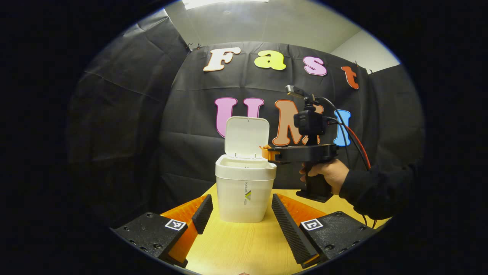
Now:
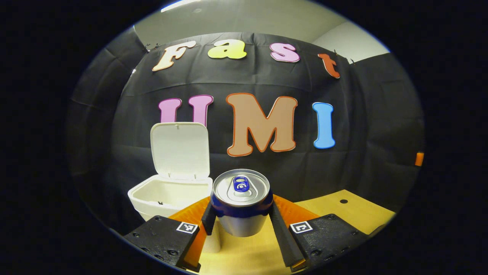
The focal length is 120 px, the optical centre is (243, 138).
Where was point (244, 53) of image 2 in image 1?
[284, 65]
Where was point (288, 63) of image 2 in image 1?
[318, 76]
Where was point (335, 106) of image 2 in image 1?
[352, 113]
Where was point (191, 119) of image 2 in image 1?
[245, 115]
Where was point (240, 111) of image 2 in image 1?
[283, 113]
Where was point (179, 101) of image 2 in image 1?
[235, 100]
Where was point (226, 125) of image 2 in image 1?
[273, 122]
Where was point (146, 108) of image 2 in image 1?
[201, 103]
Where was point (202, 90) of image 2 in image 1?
[254, 94]
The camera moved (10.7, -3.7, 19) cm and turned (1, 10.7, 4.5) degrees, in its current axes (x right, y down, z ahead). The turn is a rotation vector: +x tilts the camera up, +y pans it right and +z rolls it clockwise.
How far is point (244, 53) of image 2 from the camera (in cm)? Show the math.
In image 1: (284, 65)
Lens distortion: too large to triangulate
Estimated depth ≈ 51.8 cm
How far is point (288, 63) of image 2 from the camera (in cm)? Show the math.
In image 1: (318, 76)
Lens distortion: too large to triangulate
Estimated depth ≈ 51.2 cm
